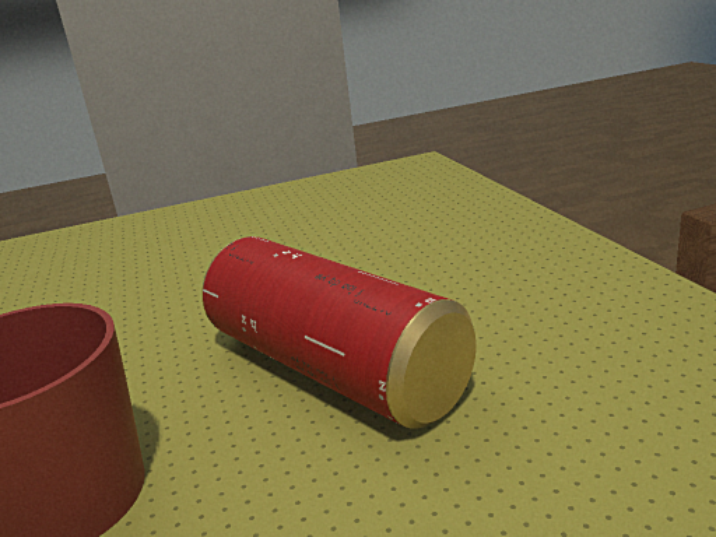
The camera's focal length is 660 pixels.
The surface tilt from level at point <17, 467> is 86°.
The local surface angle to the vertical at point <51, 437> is 4°.
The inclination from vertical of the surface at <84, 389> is 4°.
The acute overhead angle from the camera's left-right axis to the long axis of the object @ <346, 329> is 45°.
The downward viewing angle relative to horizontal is 25°.
